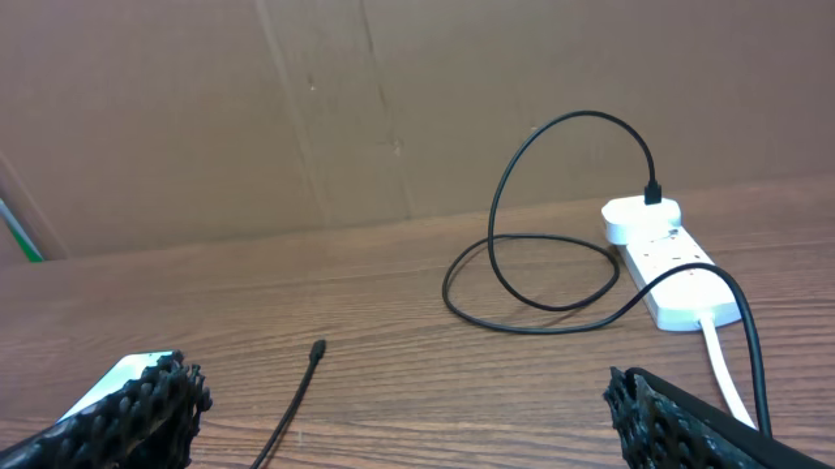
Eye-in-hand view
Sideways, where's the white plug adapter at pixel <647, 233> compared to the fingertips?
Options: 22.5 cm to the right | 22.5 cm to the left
22.5 cm to the right
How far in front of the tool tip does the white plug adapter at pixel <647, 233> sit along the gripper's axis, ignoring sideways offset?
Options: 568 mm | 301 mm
301 mm
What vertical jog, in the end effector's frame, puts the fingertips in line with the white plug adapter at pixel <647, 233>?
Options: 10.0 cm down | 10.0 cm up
10.0 cm down
